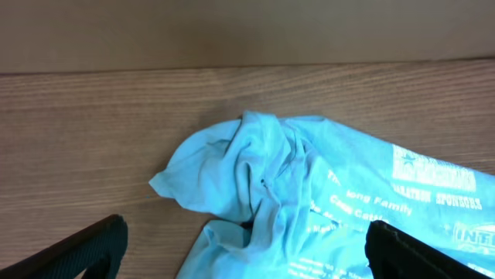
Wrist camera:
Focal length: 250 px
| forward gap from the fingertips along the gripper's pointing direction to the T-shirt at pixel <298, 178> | 6.2 inches. |
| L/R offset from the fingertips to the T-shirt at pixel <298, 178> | Right 2.2 inches. |
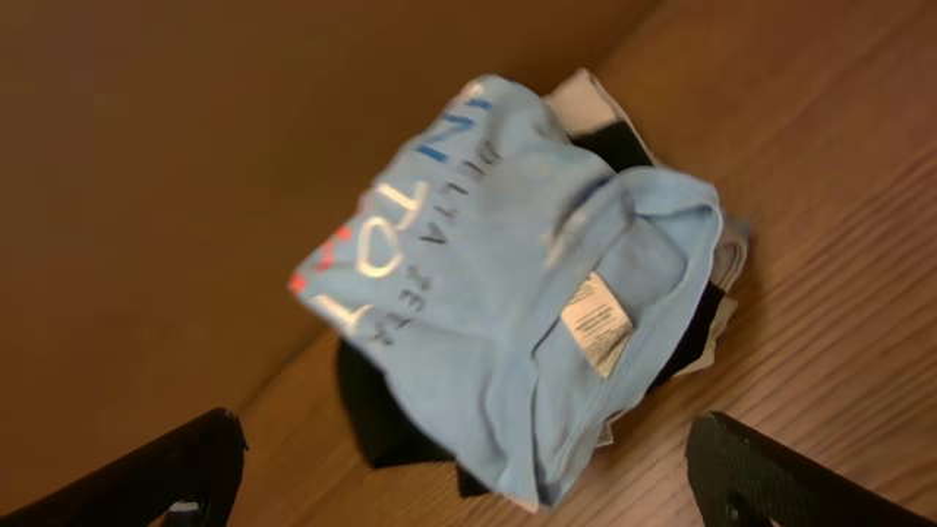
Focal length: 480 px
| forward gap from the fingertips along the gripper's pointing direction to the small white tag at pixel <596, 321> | 4.8 inches. |
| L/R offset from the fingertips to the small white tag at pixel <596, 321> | Right 2.4 inches. |
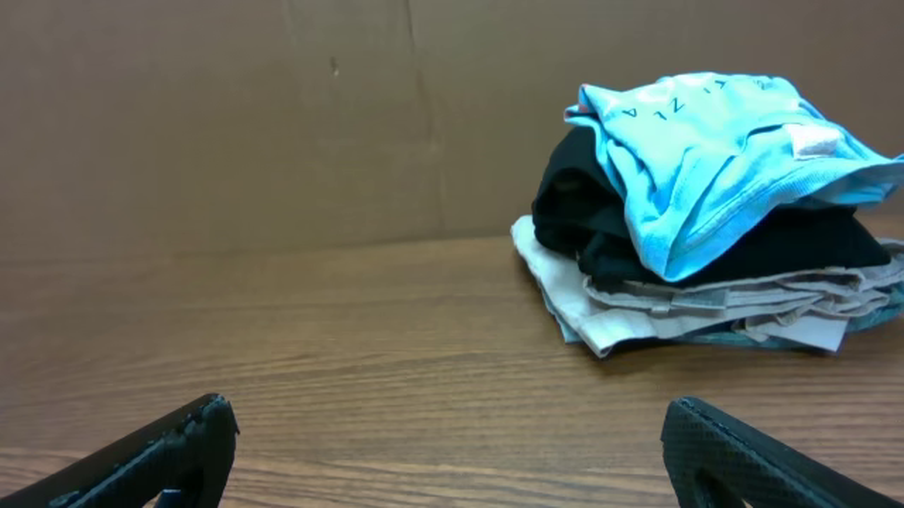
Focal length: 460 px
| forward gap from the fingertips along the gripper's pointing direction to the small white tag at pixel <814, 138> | 8.8 inches. |
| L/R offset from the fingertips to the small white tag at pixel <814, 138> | Right 9.1 inches. |
